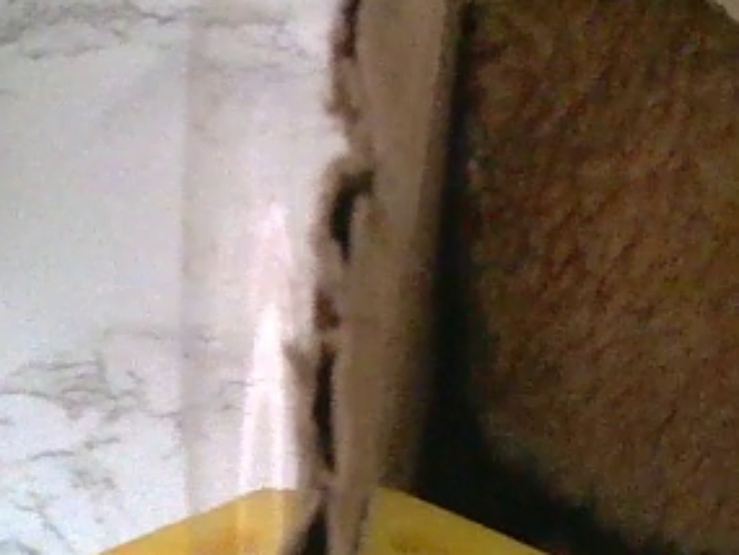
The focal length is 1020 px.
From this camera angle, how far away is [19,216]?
0.325m

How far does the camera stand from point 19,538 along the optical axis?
0.308 m

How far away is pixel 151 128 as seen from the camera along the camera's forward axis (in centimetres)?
31.8

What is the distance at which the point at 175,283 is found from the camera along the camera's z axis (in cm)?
30.8

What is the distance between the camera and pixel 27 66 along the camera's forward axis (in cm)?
33.3

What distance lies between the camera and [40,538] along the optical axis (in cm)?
30.6

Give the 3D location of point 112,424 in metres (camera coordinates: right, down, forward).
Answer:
(-0.078, 0.044, 0.307)

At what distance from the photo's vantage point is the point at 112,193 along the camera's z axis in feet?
1.043

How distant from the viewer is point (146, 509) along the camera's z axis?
0.300m

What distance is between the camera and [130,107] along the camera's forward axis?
12.64 inches
